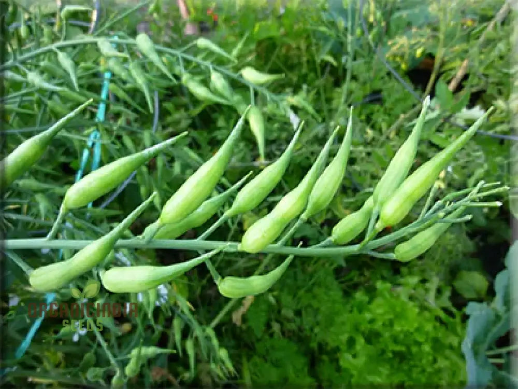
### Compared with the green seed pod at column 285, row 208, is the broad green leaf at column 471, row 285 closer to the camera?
No.

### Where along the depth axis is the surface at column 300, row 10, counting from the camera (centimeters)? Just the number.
52.3

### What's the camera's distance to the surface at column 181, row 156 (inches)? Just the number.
16.1

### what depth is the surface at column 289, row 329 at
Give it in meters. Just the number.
0.493

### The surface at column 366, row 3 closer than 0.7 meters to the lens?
Yes.

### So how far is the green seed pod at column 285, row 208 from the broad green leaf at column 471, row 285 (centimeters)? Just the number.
28.6

